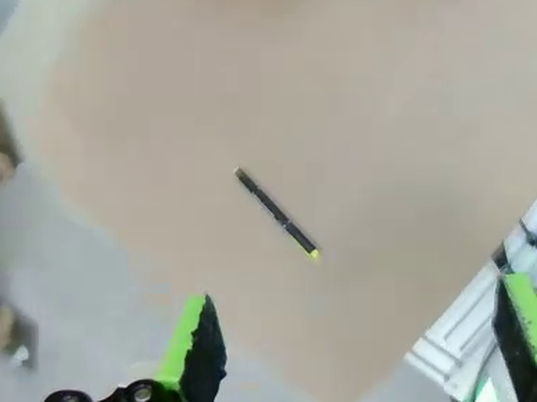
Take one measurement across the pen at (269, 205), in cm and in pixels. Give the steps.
Physical span ≈ 13.5 cm
Opposite edges: (236, 170), (318, 256)
Apparent span = √((318 - 236)² + (256 - 170)²) = 119 px
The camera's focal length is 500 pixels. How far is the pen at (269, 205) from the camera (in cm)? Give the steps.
Distance = focal length × physical span / apparent span = 500 × 13.5 / 119 = 56.7 cm
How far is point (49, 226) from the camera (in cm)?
167.6
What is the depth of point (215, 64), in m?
0.572
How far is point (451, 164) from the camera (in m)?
0.522
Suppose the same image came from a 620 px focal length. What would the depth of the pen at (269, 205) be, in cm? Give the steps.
Distance = focal length × physical span / apparent span = 620 × 13.5 / 119 = 70.3 cm
